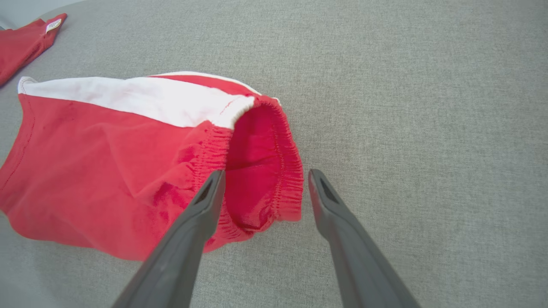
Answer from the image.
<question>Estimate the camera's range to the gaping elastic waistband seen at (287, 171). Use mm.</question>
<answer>Approximately 134 mm.</answer>
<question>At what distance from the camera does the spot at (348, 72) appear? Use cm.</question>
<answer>Approximately 18.3 cm.</answer>
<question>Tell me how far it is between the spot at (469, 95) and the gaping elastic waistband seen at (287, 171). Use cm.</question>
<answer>Approximately 16.0 cm.</answer>
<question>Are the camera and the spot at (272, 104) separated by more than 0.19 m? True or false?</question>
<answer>False.</answer>
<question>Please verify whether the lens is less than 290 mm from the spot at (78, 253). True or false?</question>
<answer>True.</answer>
